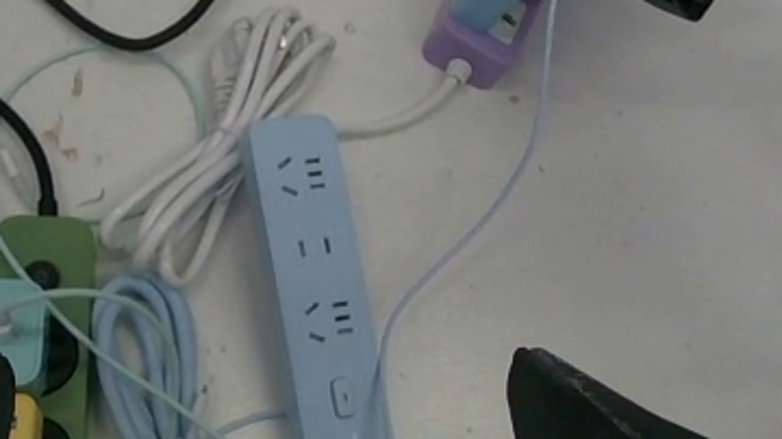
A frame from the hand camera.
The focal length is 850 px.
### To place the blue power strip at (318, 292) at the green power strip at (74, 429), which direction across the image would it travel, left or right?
left

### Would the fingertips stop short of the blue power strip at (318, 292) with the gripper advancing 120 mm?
yes

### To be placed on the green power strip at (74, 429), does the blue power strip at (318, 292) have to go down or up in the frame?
down

